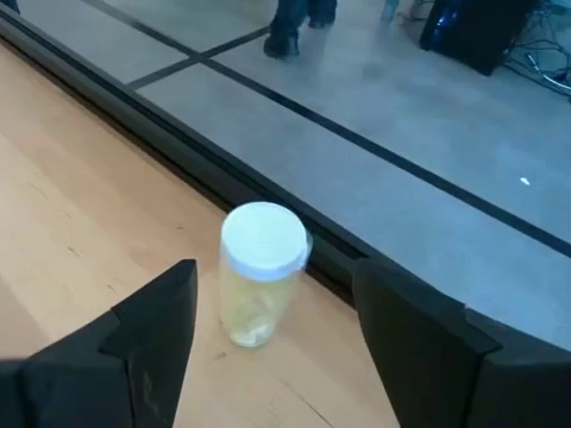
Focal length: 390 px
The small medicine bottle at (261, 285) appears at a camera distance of 12 centimetres.
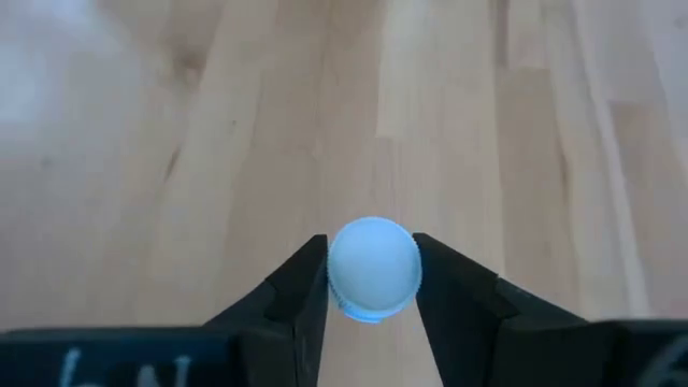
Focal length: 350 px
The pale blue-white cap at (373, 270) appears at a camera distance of 9 centimetres.
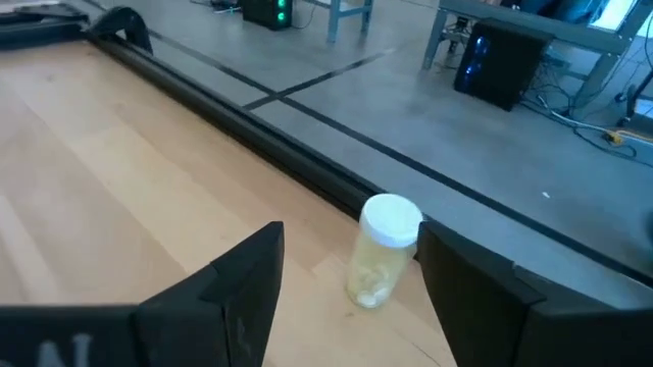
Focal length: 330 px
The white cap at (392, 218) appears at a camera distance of 15 centimetres.
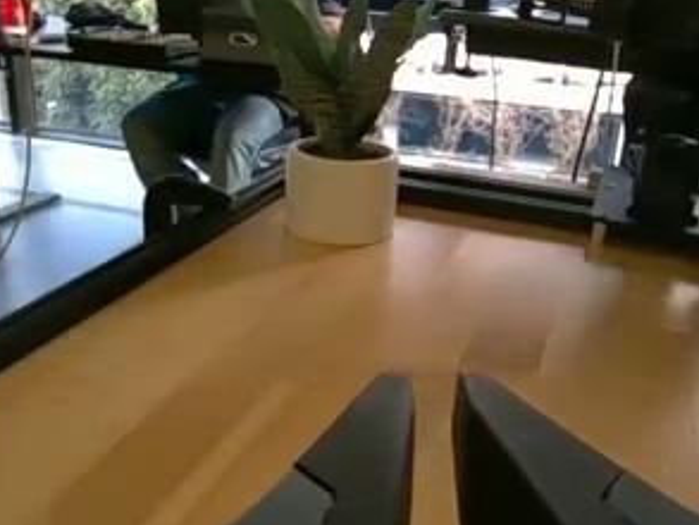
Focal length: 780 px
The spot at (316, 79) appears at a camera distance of 64 centimetres.
